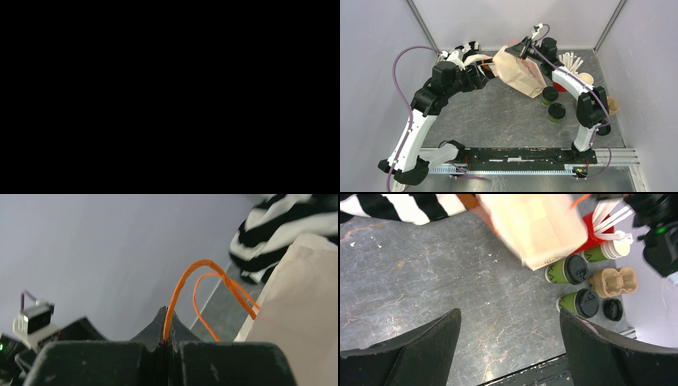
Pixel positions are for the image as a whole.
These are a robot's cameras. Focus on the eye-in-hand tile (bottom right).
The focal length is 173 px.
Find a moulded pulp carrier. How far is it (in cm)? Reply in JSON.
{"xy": [614, 282], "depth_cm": 66.1}
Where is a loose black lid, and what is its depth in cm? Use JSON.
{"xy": [614, 310], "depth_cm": 70.8}
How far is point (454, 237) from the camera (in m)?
0.47
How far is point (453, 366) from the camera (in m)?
0.43
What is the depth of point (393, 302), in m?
0.39
